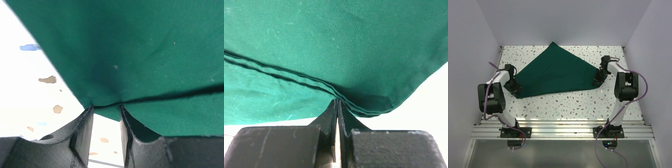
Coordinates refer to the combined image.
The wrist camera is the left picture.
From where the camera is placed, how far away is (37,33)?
0.096 meters

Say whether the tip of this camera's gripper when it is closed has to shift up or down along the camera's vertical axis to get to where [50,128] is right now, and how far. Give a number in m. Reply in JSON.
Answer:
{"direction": "down", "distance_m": 0.038}

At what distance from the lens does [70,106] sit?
15.6 cm

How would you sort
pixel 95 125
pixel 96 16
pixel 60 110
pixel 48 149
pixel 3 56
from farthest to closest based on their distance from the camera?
pixel 95 125 → pixel 60 110 → pixel 3 56 → pixel 96 16 → pixel 48 149

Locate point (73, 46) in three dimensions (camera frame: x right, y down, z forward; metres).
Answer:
(-0.031, -0.029, 0.102)

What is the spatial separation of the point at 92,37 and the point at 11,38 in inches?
2.38

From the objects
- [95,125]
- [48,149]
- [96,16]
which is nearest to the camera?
[48,149]

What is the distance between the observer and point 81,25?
0.091 metres

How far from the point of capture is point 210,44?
4.05 inches

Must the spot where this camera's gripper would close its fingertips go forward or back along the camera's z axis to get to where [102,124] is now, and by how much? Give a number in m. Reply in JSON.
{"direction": "forward", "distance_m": 0.035}

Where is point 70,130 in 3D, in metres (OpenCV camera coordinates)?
(-0.027, 0.028, 0.083)

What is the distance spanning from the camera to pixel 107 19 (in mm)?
89

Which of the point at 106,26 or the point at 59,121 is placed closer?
the point at 106,26

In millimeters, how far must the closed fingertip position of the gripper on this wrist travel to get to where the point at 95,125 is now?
52

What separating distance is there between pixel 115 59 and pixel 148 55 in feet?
0.085

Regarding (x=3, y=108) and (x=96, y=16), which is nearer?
(x=96, y=16)

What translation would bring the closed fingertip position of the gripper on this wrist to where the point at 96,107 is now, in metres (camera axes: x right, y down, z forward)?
(-0.012, 0.002, 0.008)

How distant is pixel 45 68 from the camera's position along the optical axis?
0.119m

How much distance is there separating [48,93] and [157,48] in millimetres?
113

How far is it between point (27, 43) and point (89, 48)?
0.047 metres

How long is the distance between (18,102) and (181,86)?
17.7cm

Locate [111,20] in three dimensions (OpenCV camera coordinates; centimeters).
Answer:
(-0.2, -4.2, 8.9)

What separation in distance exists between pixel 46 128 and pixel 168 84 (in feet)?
0.567

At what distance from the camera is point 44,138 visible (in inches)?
2.75

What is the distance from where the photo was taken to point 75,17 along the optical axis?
88 millimetres

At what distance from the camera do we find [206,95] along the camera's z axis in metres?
0.139

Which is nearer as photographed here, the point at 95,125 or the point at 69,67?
the point at 69,67
